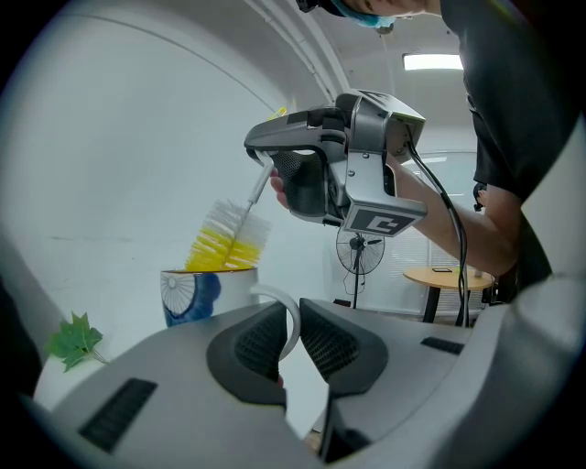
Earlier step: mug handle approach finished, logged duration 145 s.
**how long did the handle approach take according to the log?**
The handle approach took 145 s.

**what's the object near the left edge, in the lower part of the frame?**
a green leaf

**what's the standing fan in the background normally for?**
moving air to cool people

**Depth reading at the cup @ <197, 294>, in cm? Round it.**
8

**I'd like the distance from the camera to the spot at <203, 282>. (in cm) Round it.**
8

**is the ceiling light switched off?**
no, it's on

